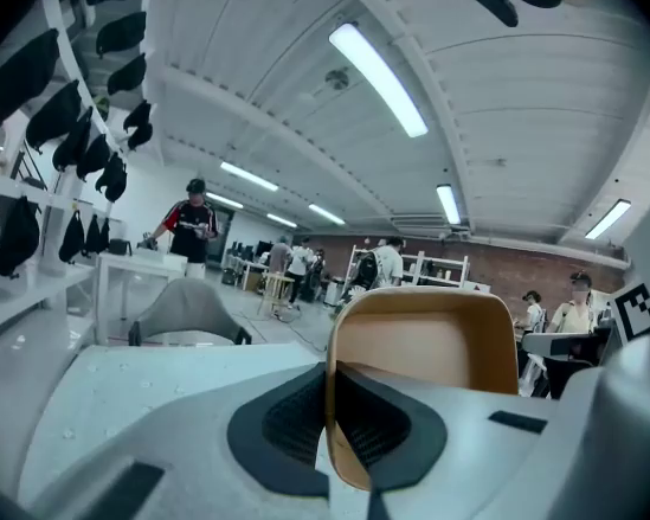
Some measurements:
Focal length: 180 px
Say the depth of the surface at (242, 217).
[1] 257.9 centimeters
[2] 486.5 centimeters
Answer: 2
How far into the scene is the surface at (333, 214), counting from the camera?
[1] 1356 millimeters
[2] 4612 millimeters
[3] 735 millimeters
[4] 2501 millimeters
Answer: 2
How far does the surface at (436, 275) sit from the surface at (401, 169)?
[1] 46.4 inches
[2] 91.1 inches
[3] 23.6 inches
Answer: 2
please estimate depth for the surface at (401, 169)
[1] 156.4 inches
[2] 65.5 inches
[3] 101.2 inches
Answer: 3
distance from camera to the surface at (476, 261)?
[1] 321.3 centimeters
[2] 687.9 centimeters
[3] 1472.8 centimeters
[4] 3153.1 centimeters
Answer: 1
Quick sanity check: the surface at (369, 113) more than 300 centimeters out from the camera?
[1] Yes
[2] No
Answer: 2
